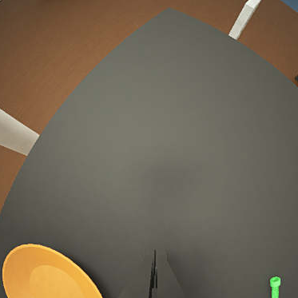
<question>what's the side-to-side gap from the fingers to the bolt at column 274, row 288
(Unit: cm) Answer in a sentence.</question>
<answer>The TCP must translate sideways to align with the bolt at column 274, row 288, by 15.9 centimetres to the right.</answer>
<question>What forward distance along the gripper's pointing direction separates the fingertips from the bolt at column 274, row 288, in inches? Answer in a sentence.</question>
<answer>The along-axis distance from the fingertips to the bolt at column 274, row 288 works out to 1.0 inches.</answer>
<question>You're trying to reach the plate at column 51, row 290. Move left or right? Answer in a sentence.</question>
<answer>Horizontally, the plate at column 51, row 290 is offset from the gripper to the left.</answer>
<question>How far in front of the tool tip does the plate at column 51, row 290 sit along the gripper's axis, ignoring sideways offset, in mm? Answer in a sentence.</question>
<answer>Along the tool axis, the plate at column 51, row 290 sits beyond the tool tip by 8 millimetres.</answer>
